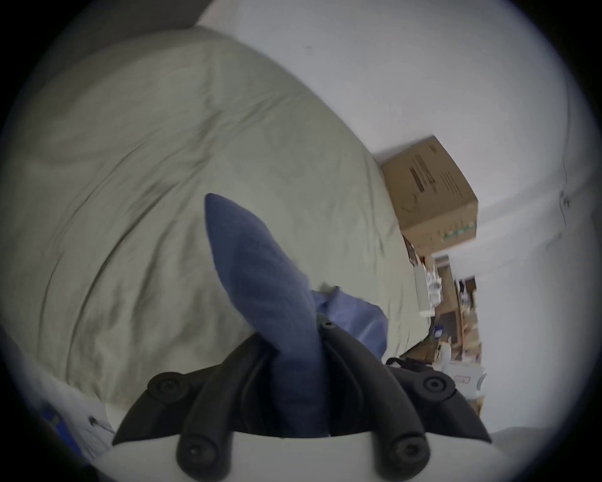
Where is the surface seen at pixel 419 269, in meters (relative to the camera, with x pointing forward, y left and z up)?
(0.877, -0.680, -0.157)

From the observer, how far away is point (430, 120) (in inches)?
30.87

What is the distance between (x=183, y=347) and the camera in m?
0.134

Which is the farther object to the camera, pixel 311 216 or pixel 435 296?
pixel 435 296

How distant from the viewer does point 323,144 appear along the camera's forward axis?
52.5cm

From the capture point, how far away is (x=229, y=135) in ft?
0.856

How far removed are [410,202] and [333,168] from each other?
689 millimetres

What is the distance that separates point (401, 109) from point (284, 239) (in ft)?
3.729

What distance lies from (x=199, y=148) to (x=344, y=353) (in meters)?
0.292

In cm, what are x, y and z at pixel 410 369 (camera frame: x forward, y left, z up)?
(25.3, -21.9, -25.6)

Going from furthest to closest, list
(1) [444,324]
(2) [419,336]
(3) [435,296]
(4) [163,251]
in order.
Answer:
(1) [444,324] > (3) [435,296] > (2) [419,336] > (4) [163,251]

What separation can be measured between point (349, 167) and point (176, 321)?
66.9cm

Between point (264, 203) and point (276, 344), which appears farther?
point (264, 203)

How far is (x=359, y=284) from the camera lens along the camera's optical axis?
0.400 metres

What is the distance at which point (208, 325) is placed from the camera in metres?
0.159

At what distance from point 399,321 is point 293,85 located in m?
1.043

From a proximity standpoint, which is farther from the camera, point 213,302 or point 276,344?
point 213,302

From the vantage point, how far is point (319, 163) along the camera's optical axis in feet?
1.494

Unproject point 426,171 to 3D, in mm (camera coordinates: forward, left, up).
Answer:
(877, -782, 440)

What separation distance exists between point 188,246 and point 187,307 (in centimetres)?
6.7

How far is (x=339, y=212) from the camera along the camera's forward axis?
436 mm

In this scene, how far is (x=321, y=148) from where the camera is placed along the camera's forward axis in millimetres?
503

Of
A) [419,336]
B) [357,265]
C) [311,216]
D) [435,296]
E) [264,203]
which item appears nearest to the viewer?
[264,203]
